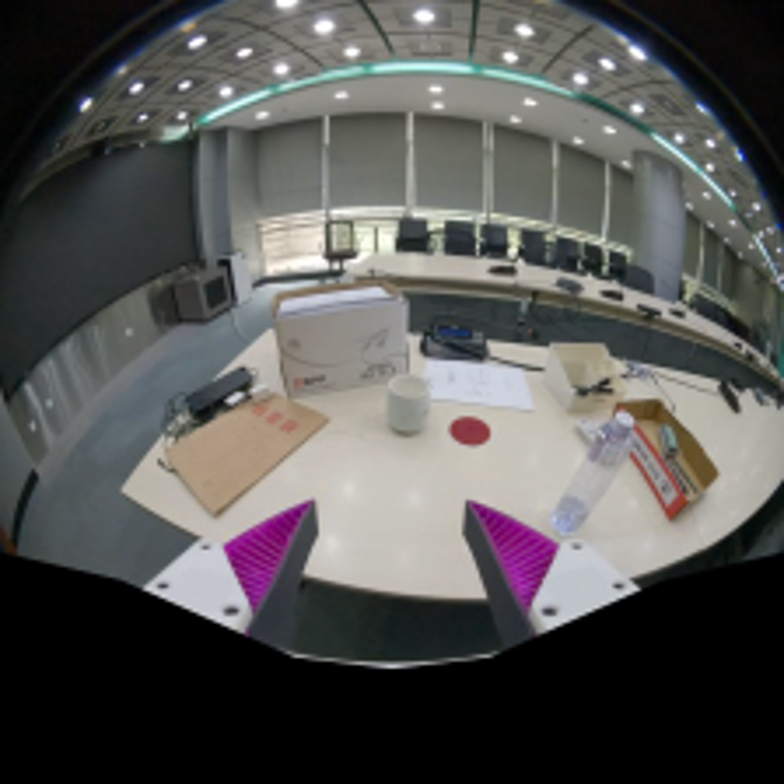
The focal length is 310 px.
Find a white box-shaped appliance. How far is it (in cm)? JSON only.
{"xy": [348, 337], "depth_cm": 70.1}
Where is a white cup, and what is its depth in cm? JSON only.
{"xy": [407, 397], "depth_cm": 58.9}
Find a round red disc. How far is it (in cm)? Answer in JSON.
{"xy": [470, 432], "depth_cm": 65.1}
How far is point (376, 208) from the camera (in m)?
4.520
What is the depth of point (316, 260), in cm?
501.5
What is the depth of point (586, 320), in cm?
264.7
